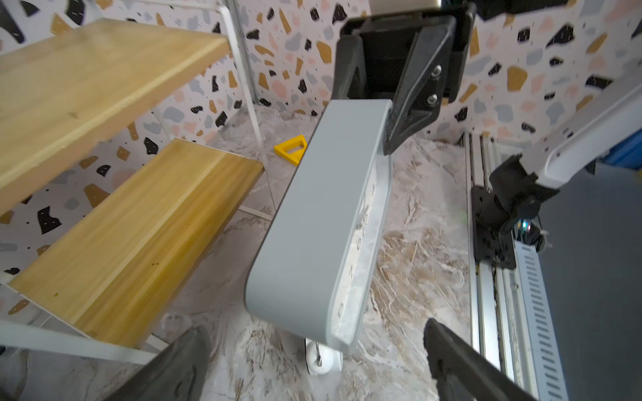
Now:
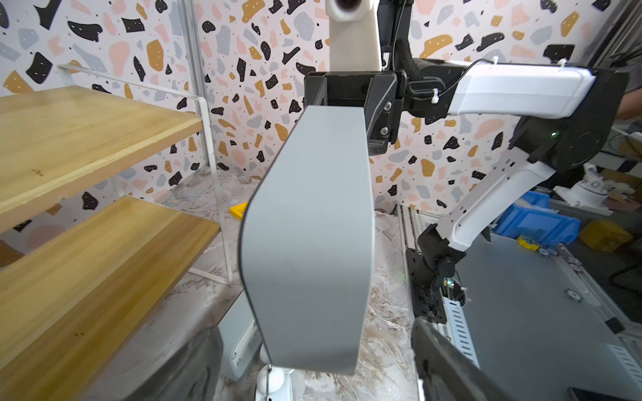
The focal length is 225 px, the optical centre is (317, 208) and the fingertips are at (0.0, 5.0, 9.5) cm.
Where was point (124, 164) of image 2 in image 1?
[152, 100]
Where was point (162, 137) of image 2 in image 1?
[187, 64]
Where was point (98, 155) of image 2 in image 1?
[126, 92]
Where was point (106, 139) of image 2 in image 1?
[134, 73]
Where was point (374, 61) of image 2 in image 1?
out of view
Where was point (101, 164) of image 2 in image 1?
[128, 102]
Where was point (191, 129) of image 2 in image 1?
[217, 52]
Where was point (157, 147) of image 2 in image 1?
[184, 77]
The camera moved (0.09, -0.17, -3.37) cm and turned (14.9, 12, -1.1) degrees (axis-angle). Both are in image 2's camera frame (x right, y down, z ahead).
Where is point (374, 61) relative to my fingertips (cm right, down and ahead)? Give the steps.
In image 1: out of view, so can't triangulate
Depth ≈ 22.9 cm
Right of the camera ≈ 5.8 cm
Down from the camera ≈ -14.0 cm
From the fingertips = (right, down, depth) - fingertips = (5.8, -14.0, 22.9) - (0.0, 5.0, 9.5) = (5.8, -19.0, 13.4) cm
Between the fingers? no
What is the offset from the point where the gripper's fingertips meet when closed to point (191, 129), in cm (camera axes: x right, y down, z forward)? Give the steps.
In image 1: (217, 52)
Lens distortion: small, but non-square pixels can throw off triangulation
Depth ≈ 26.8 cm
Right of the camera ≈ -15.0 cm
Down from the camera ≈ -8.8 cm
From the fingertips = (right, down, depth) - fingertips = (-15.0, -8.8, 26.8) - (0.0, 5.0, 9.5) = (-15.0, -13.8, 17.3) cm
Between the fingers? no
